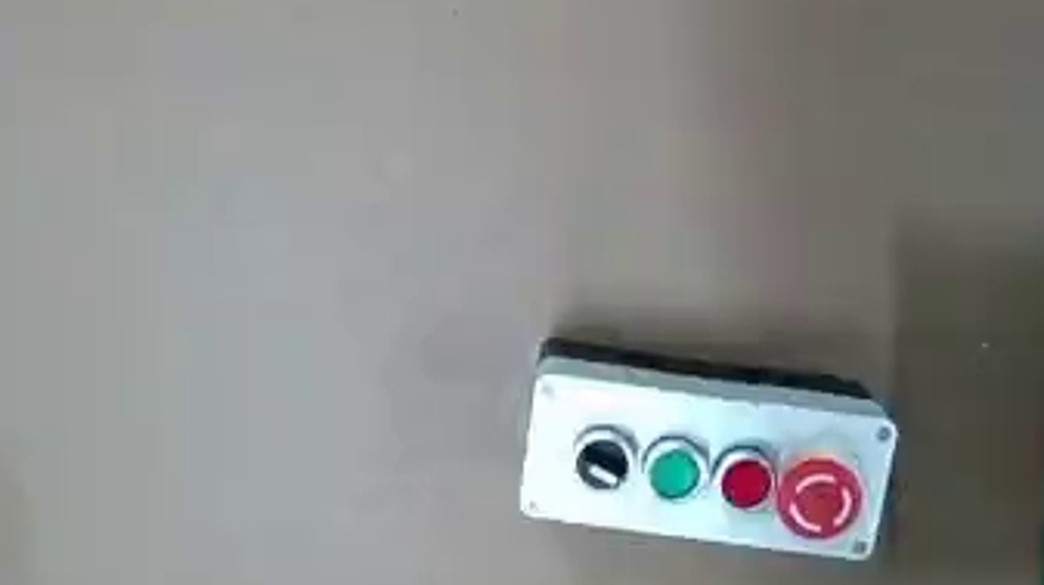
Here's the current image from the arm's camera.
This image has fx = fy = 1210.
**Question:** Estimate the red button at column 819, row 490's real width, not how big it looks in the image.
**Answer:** 3.8 centimeters

